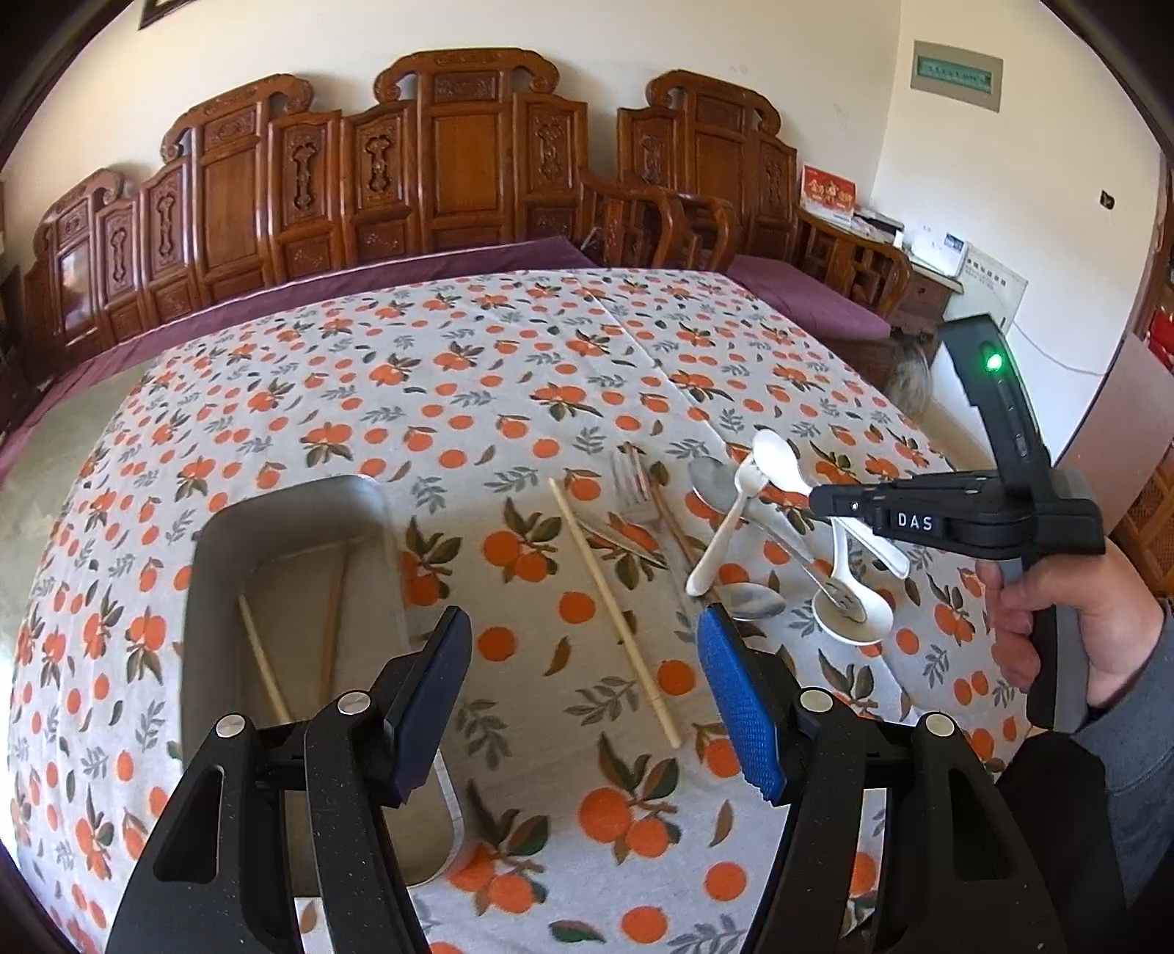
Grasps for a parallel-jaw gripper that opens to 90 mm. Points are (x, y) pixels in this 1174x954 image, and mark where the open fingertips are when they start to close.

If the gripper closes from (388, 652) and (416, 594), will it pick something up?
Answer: No

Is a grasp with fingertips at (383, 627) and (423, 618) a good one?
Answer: Yes

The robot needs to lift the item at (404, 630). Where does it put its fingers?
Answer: [[377, 625], [428, 614]]

